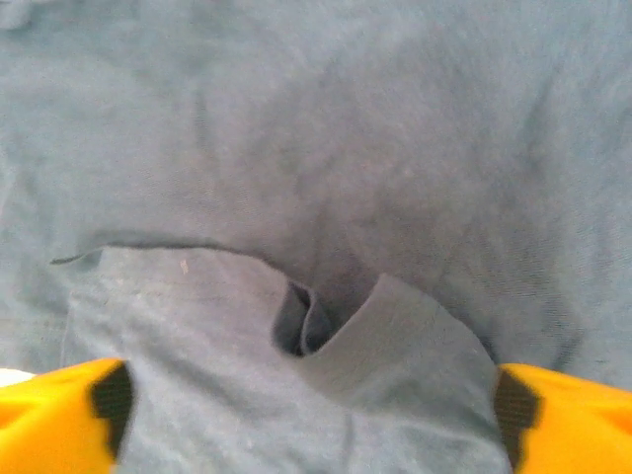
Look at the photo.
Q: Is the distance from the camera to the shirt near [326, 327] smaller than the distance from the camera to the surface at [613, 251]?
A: No.
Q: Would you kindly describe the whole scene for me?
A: Grey fabric, which looks like part of a garment, fills nearly the whole view. In the lower part, a piece of the fabric with a loose, folded top edge looks like a pocket. Orange gripper fingers with dark tips reach in from the lower left and lower right.
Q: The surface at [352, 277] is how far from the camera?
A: 125 mm.
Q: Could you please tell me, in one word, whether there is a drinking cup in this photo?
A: No
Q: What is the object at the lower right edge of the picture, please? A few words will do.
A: An orange gripper finger with a dark tip
